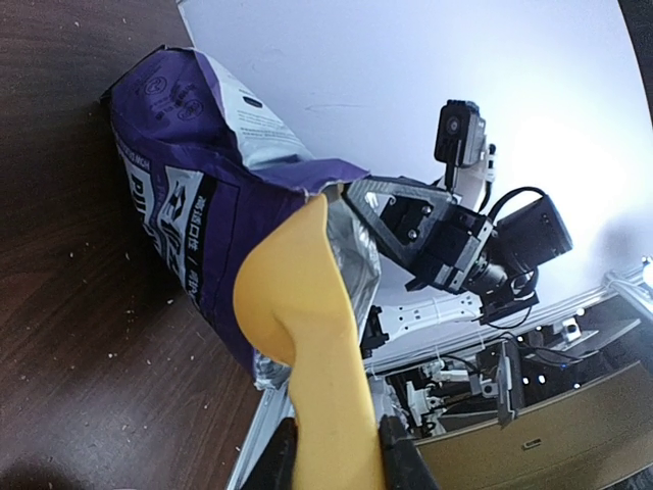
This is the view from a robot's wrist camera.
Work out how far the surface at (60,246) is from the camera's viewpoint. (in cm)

Close to 22.0 centimetres.

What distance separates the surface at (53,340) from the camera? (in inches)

Estimated at 7.5 inches.

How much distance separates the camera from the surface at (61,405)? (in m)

Roughly 0.176 metres.

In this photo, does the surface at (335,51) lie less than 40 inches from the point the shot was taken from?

Yes.

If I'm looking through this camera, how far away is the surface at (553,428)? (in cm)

Approximately 228.5 centimetres.

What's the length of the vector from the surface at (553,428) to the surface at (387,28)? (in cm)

They're about 312.3 centimetres apart.

